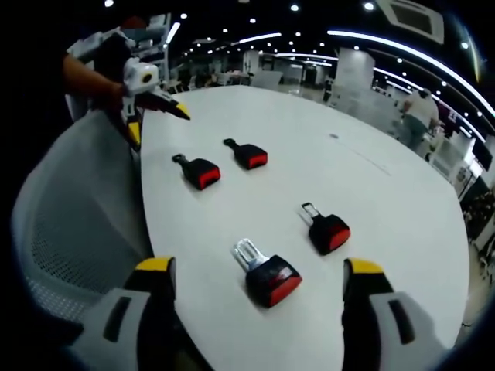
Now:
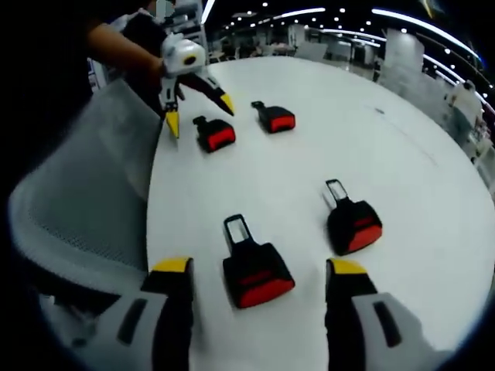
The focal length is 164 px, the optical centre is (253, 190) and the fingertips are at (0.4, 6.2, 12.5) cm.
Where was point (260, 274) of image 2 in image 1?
[276, 277]
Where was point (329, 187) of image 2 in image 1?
[305, 209]
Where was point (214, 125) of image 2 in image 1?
[199, 165]
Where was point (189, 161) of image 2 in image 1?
[181, 198]
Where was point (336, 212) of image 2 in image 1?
[314, 226]
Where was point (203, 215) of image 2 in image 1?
[210, 242]
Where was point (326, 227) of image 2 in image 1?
[309, 237]
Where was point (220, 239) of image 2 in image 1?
[232, 261]
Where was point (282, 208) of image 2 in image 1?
[273, 229]
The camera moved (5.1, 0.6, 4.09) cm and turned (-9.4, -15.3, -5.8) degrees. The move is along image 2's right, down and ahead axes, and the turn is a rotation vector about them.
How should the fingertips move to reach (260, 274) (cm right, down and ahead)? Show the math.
In image 1: (276, 277)
Lens distortion: large, but it has little effect on this depth
Without the rotation = (276, 277) rotated by (9.4, 15.3, 5.8) degrees = (312, 253)
Shift in x = 312 - 260 = 52 px
Pixels from centre = 312 - 253 = 59 px
Depth = (focal length * move right - pixels from centre * move ahead) / shift = (164 * 5.1 - 59 * 4.09) / 52 = (836.4 - 241.31) / 52 = 595.09 / 52 = 11.4 cm
Right of the camera ~ 0.5 cm
Down from the camera ~ 6.5 cm
Offset = (right, down, depth) - fingertips = (0.5, 6.5, 11.4) - (0.4, 6.2, 12.5) = (0.1, 0.3, -1.1) cm
Between the fingers? yes
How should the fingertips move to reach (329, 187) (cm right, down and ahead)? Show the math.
In image 1: (305, 209)
Lens distortion: too large to triangulate
Estimated depth ~ 17.0 cm
Right of the camera ~ 8.6 cm
Down from the camera ~ -0.3 cm
Offset = (right, down, depth) - fingertips = (8.6, -0.3, 17.0) - (0.4, 6.2, 12.5) = (8.2, -6.5, 4.5) cm
Between the fingers? no
